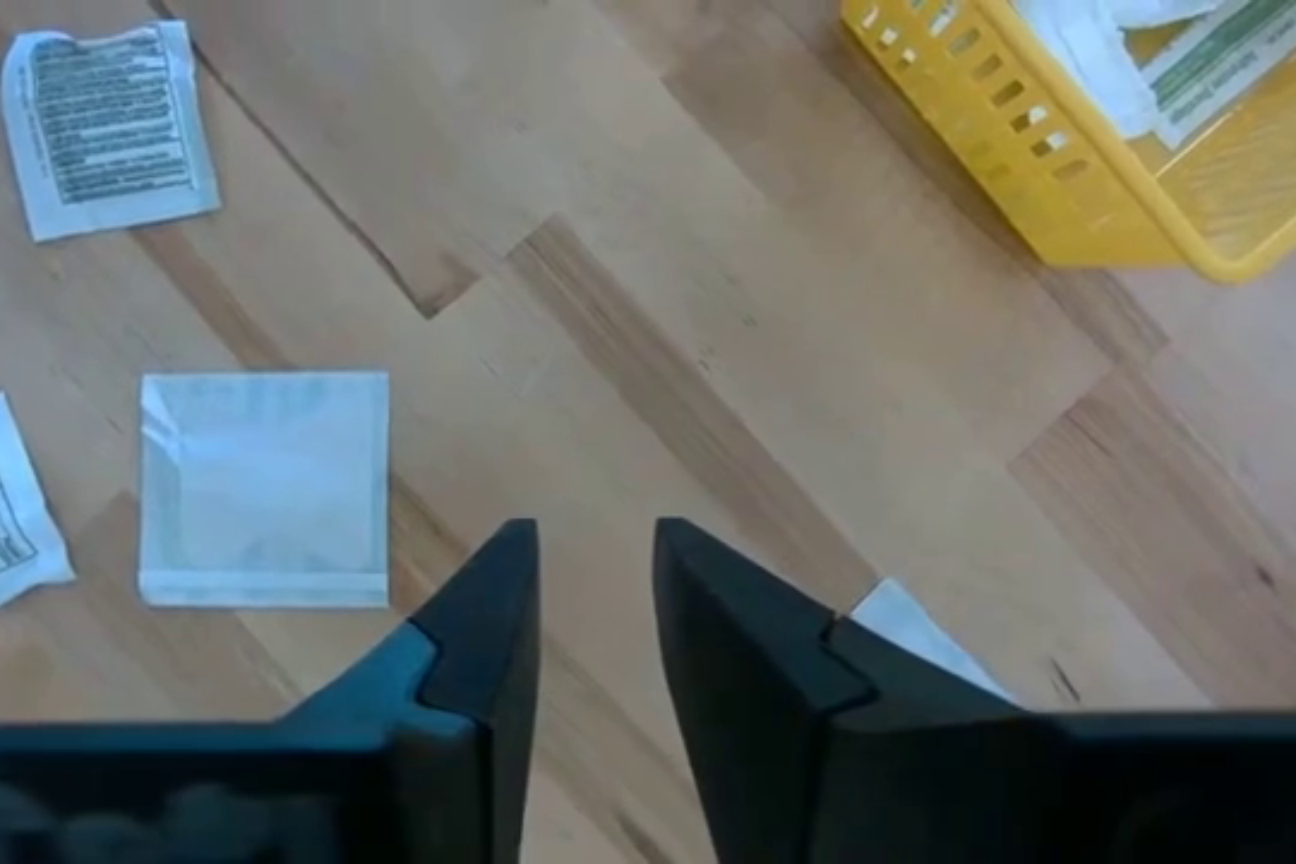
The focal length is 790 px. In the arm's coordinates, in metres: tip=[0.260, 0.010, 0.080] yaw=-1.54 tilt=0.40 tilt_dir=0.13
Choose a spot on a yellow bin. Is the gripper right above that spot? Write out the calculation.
Yellow bin: pixel (1083, 121)
Spot straight below the gripper: (595, 510)
Gap right in the picture ≈ 0.093 m
Gap up in the picture ≈ 0.078 m
Picture right, in the arm's axes = (cos(yaw), sin(yaw)) = (cos(-1.54), sin(-1.54)) = (0.031, -1.000)
Picture up, in the arm's axes = (-sin(yaw), cos(yaw)) = (1.000, 0.031)
Move = gap right × picture right + gap up × picture up = 0.093 × (0.031, -1.000) + 0.078 × (1.000, 0.031) = (0.081, -0.091) m
New position = tip + move = (0.260, 0.010) + (0.081, -0.091) = (0.341, -0.081) m
Distance to move = √(0.081² + (-0.091)²) = 0.122 m
Lined up (within 0.02 m)? 0.122 ≥ 0.02, so no
